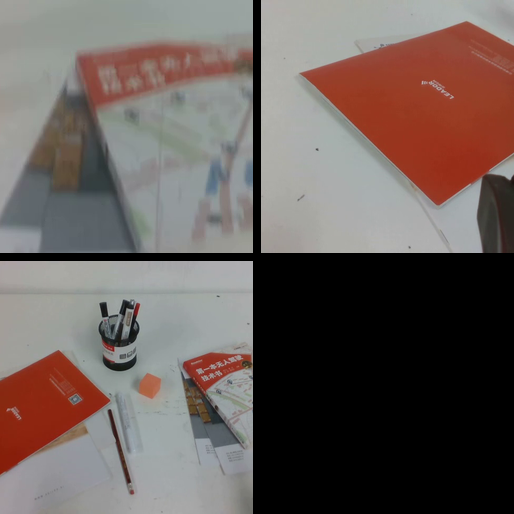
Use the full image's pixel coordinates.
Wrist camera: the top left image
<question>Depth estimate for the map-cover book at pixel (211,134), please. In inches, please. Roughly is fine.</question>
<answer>About 16in from the camera.</answer>
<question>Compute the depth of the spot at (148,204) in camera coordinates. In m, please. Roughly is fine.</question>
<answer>It's 0.35m away.</answer>
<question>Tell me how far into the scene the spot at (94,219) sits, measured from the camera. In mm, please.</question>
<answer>362mm from the camera.</answer>
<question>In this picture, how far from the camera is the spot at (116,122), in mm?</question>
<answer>It's 421mm away.</answer>
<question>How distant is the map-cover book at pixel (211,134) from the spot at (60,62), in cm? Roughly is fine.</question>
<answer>It comes to 19cm.</answer>
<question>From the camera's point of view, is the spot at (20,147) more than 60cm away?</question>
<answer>no</answer>
